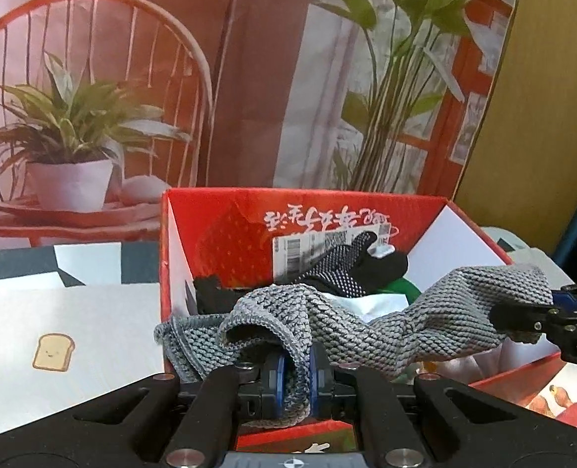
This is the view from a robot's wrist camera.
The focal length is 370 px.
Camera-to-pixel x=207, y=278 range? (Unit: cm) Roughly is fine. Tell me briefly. Depth: 37 cm.
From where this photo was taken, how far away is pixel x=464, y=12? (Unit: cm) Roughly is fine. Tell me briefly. It's roughly 52 cm from the lens.
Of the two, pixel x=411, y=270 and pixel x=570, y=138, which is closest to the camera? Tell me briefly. Pixel x=411, y=270 is the nearer one.
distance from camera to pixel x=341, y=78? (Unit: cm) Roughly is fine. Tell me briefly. About 56 cm.
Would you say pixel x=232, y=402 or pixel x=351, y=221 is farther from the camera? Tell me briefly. Pixel x=351, y=221.
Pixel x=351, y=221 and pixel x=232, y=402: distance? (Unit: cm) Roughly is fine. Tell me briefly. It's about 33 cm.
